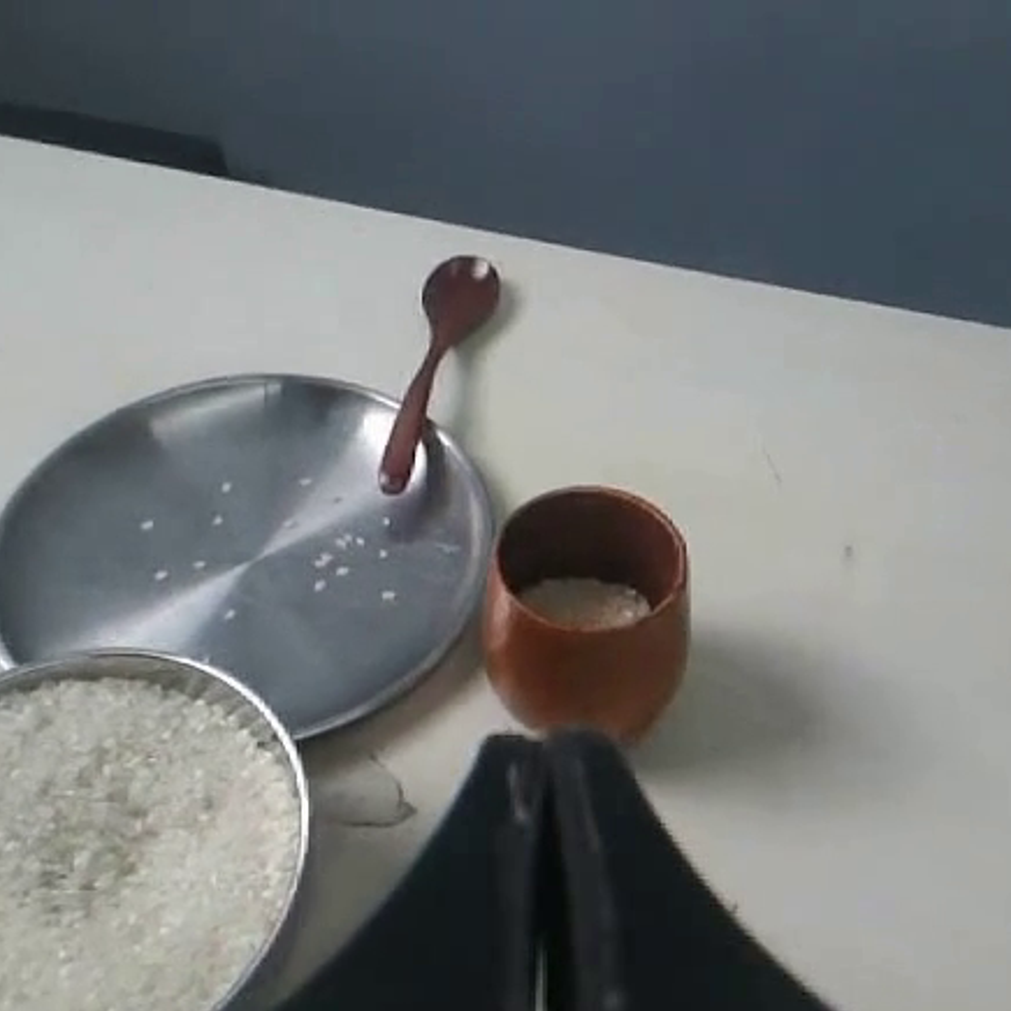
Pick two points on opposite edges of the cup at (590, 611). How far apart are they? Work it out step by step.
Real span ≈ 6.8 cm
Edge pixels: (489, 601), (689, 621)
Span in pixels = √((689 − 489)² + (621 − 601)²) = 201 px
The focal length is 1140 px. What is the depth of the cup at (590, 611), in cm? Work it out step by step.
Depth = focal length × real span / span in pixels = 1140 × 6.8 / 201 = 38.6 cm
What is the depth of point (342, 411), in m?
0.52
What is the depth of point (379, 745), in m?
0.42
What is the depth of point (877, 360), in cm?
57.7
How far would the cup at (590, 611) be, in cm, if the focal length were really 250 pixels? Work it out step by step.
Depth = focal length × real span / span in pixels = 250 × 6.8 / 201 = 8.5 cm
